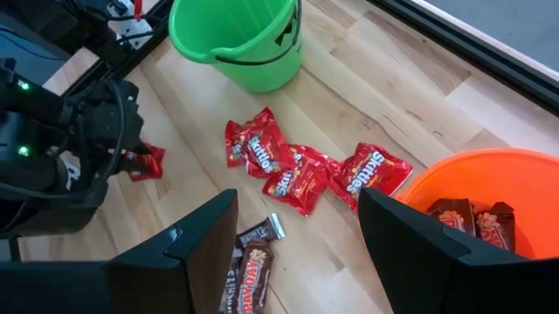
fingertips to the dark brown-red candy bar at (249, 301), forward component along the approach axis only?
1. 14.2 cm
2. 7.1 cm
1. 14.2 cm

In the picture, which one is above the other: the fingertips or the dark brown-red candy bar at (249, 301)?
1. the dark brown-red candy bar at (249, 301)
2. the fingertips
2. the fingertips

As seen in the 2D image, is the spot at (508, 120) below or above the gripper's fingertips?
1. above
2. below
1. above

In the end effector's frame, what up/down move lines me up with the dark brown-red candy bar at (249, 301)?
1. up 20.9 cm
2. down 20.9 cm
2. down 20.9 cm

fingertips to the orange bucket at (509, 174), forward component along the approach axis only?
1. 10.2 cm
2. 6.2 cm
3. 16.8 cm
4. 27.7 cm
1. 10.2 cm

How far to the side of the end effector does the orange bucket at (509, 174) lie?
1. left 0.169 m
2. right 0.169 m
2. right 0.169 m

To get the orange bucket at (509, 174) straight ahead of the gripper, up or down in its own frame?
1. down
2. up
1. down

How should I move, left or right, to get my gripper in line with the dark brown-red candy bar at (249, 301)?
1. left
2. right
1. left

